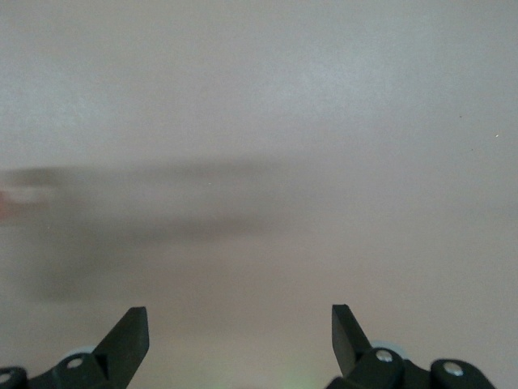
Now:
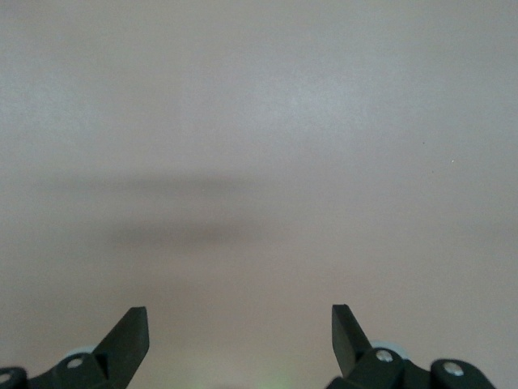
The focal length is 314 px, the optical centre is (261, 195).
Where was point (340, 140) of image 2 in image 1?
[356, 119]
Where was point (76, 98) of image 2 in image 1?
[68, 91]
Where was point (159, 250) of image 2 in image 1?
[166, 247]
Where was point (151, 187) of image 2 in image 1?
[153, 182]
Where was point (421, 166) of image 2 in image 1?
[452, 144]
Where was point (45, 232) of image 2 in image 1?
[51, 233]
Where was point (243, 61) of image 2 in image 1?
[242, 36]
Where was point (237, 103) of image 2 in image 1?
[238, 84]
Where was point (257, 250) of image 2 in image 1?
[269, 245]
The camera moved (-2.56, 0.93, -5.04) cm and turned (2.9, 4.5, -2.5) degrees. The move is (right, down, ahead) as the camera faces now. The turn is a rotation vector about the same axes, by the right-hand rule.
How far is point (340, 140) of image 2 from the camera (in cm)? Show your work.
Match in image 1: (356, 119)
Lens distortion: small
Without the rotation = (356, 119) rotated by (-2.9, -4.5, 2.5) degrees = (332, 141)
Parallax in x = 332 - 340 = -8 px, too small to triangulate
Estimated depth ≈ 55.9 cm
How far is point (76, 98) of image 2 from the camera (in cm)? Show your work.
Match in image 1: (68, 91)
Lens distortion: small
Without the rotation = (68, 91) rotated by (-2.9, -4.5, 2.5) degrees = (41, 94)
Parallax in x = 41 - 76 = -35 px
Pixels from centre = 41 - 261 = -220 px
Depth = (focal length × move right - pixels from centre × move ahead) / parallax = (314 × (-2.56) - (-220) × (-5.04)) / (-35) = (-803.84 - 1108.8) / (-35) = -1912.64 / (-35) = 54.6 cm
